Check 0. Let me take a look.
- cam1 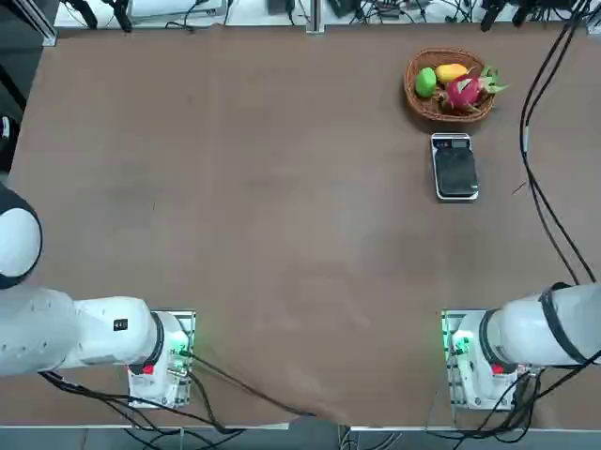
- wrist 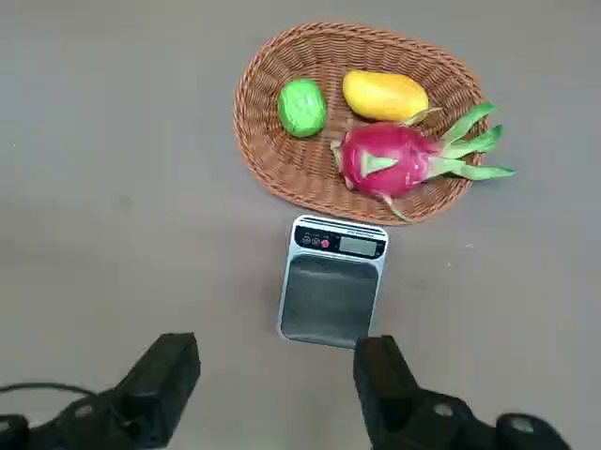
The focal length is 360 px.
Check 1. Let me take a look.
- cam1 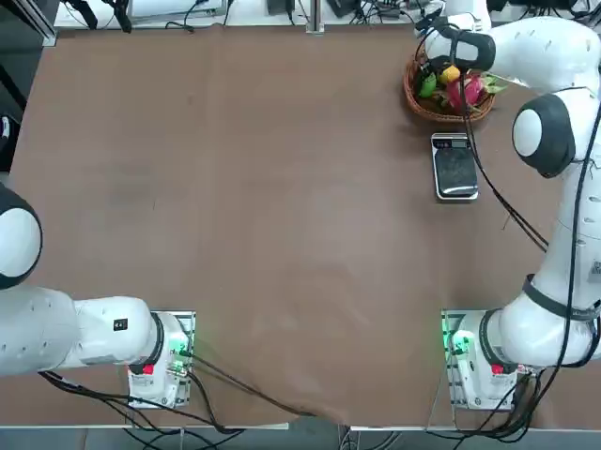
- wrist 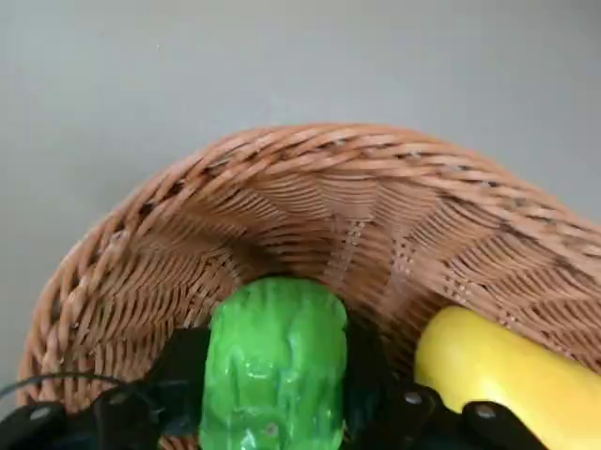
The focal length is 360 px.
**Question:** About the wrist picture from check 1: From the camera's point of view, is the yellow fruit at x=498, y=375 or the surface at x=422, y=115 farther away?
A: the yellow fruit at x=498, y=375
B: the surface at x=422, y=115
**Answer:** B

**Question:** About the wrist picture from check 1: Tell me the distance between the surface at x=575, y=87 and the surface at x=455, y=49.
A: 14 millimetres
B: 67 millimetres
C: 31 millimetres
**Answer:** B

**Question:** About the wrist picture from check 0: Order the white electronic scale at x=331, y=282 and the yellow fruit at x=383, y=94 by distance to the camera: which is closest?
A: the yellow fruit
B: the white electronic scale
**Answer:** A

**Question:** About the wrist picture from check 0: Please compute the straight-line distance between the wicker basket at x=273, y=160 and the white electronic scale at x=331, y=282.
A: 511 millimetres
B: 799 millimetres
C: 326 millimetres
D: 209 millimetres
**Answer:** D

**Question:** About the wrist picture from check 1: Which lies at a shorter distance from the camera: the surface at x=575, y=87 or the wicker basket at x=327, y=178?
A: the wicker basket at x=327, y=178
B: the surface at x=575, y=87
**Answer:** A

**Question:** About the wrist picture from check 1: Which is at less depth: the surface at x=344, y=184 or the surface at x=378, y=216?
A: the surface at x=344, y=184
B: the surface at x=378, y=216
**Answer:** A

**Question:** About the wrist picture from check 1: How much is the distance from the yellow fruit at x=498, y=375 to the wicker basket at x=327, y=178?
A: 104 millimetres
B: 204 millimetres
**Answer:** A

